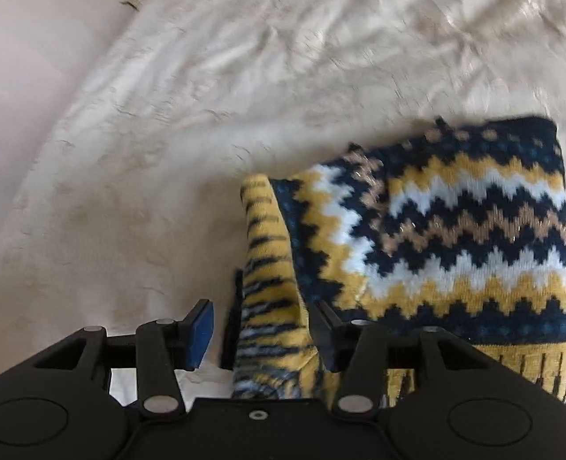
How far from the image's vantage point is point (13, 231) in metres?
0.42

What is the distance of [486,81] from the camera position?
0.22m

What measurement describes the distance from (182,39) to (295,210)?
418 millimetres

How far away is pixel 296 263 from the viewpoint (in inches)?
7.31

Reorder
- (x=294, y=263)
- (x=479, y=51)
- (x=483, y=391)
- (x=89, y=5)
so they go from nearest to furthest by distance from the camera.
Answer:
(x=483, y=391)
(x=294, y=263)
(x=479, y=51)
(x=89, y=5)

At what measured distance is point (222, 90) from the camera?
0.34 meters

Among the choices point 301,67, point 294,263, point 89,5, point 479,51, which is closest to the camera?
point 294,263

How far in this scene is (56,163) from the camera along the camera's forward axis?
0.44 metres

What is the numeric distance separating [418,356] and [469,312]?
0.09 metres

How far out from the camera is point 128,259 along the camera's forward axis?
0.30 m

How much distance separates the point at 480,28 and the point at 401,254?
0.26m

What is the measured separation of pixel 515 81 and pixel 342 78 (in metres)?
0.16

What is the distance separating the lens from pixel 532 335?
0.12 meters

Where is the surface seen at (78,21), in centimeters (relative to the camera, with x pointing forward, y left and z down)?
(99.8, 85.4, -90.5)

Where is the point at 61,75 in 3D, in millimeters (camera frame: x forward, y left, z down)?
(1000, 876, -627)

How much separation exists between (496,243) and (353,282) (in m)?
0.08

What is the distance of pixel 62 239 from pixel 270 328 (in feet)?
1.16

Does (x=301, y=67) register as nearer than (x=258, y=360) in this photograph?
No

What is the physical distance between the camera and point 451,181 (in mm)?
168

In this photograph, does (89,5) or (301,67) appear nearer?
(301,67)

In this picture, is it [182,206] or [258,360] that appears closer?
[258,360]

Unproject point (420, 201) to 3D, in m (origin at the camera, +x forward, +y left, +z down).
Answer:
(0.176, -0.078, -0.016)

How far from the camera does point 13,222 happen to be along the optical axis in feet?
1.42
